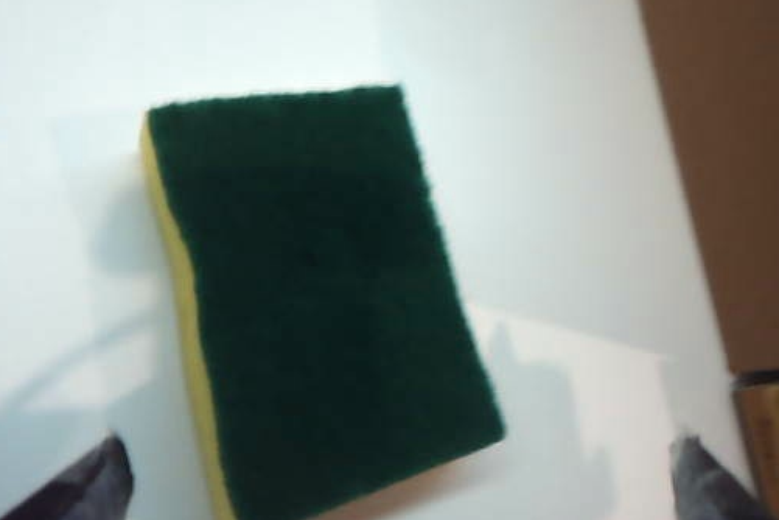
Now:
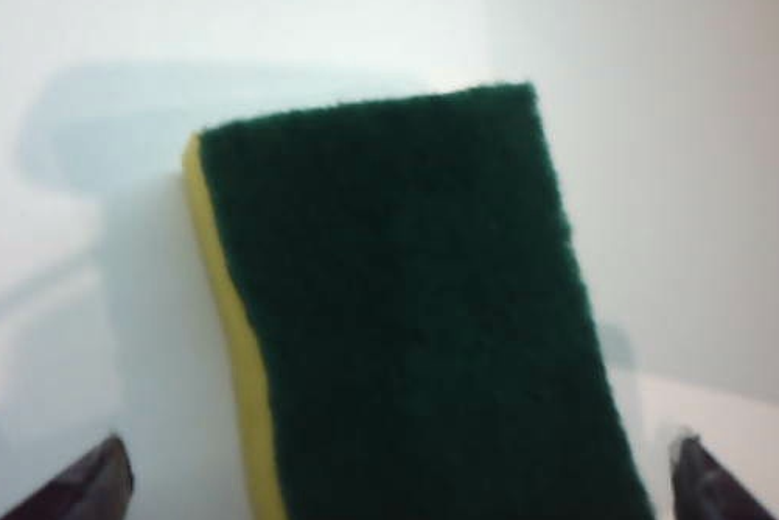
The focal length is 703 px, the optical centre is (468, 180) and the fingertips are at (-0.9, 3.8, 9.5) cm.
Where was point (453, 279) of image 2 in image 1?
[337, 219]
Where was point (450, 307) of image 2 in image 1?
[334, 238]
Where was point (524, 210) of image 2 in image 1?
[393, 173]
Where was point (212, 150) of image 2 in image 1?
[156, 122]
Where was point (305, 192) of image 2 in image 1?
[224, 153]
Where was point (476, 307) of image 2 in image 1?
[355, 239]
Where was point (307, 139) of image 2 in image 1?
[226, 117]
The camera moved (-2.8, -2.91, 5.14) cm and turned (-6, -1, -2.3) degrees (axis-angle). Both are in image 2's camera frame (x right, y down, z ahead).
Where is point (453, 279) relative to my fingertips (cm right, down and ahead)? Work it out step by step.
Match in image 1: (337, 219)
Lens distortion: small
Without the rotation = (337, 219) rotated by (6, 1, 2.3) degrees = (350, 140)
Disparity in y = 140 − 279 = -139 px
Pixels from centre = 140 − 180 = -40 px
Depth = (focal length × move down − pixels from centre × move ahead) ÷ disparity = (703 × (-2.91) − (-40) × 5.14) ÷ (-139) = (-2045.73 − (-205.6)) ÷ (-139) = -1840.13 ÷ (-139) = 13.2 cm
Right of the camera = (x − centre x) × depth ÷ focal length = (453 − 468) × 13.2 ÷ 703 = -0.3 cm
Down from the camera = (y − centre y) × depth ÷ focal length = (279 − 180) × 13.2 ÷ 703 = 1.9 cm
Offset = (right, down, depth) − fingertips = (-0.3, 1.9, 13.2) − (-0.9, 3.8, 9.5) = (0.6, -1.9, 3.7) cm
Between the fingers? no
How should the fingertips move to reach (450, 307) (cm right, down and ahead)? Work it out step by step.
Match in image 1: (334, 238)
Lens distortion: small
Without the rotation = (334, 238) rotated by (6, 1, 2.3) degrees = (346, 159)
Disparity in y = 159 − 307 = -148 px
Pixels from centre = 159 − 180 = -21 px
Depth = (focal length × move down − pixels from centre × move ahead) ÷ disparity = (703 × (-2.91) − (-21) × 5.14) ÷ (-148) = (-2045.73 − (-107.94)) ÷ (-148) = -1937.79 ÷ (-148) = 13.1 cm
Right of the camera = (x − centre x) × depth ÷ focal length = (450 − 468) × 13.1 ÷ 703 = -0.3 cm
Down from the camera = (y − centre y) × depth ÷ focal length = (307 − 180) × 13.1 ÷ 703 = 2.4 cm
Offset = (right, down, depth) − fingertips = (-0.3, 2.4, 13.1) − (-0.9, 3.8, 9.5) = (0.6, -1.4, 3.6) cm
Between the fingers? no
